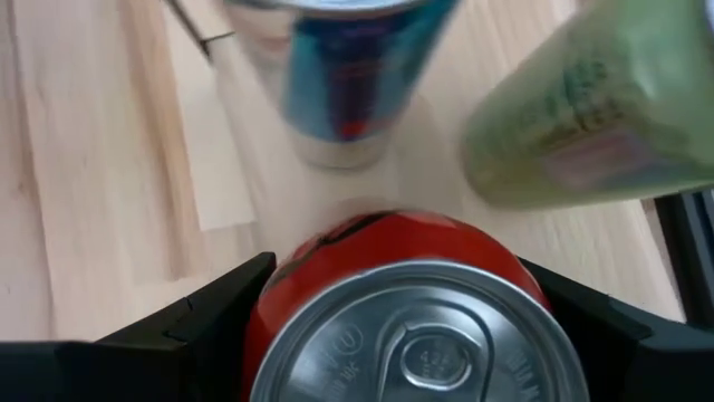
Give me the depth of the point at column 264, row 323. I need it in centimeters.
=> Roughly 6.5 centimetres
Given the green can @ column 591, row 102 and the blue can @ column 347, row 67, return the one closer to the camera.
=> The blue can
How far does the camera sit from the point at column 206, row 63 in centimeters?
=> Roughly 22.6 centimetres
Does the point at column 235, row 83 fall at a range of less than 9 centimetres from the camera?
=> No
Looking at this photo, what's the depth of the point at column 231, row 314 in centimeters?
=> Roughly 7.4 centimetres
